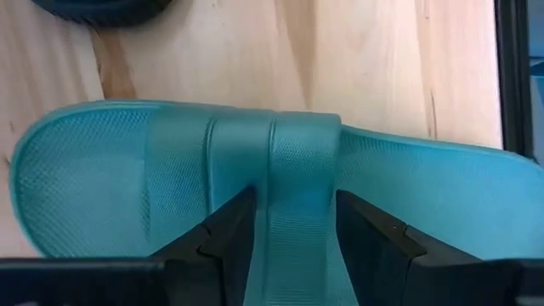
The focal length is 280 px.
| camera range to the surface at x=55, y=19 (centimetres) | 13.0 |
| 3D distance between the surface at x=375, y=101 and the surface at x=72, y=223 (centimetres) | 17.0 |
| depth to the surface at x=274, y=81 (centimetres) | 14.8 |
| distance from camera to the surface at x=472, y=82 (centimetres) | 16.4 |
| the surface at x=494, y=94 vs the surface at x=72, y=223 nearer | surface at x=72, y=223 |
